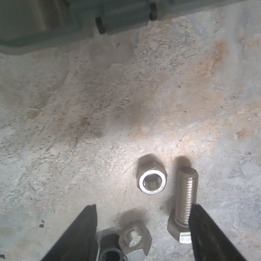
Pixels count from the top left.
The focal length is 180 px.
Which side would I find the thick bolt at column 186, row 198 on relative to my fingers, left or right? Right.
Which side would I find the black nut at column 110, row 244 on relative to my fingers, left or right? Left.
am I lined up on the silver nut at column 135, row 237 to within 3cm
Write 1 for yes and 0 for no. 0
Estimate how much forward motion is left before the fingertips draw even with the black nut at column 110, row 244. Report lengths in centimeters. 2.6cm.
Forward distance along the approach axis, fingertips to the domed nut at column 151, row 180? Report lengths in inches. 1.7in.
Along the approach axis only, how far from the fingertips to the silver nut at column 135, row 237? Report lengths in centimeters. 3.2cm.
